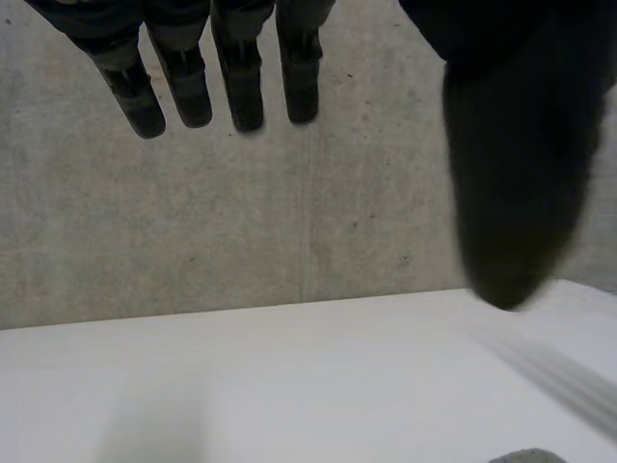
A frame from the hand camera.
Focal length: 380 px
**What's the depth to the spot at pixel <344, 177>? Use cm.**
74 centimetres

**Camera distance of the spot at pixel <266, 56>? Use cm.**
63 centimetres

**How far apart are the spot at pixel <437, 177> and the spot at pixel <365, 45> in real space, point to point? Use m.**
0.31 metres

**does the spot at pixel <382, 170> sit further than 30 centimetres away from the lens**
yes

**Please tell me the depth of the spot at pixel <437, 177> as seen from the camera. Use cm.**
81 centimetres

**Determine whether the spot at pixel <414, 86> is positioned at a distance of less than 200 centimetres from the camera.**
yes

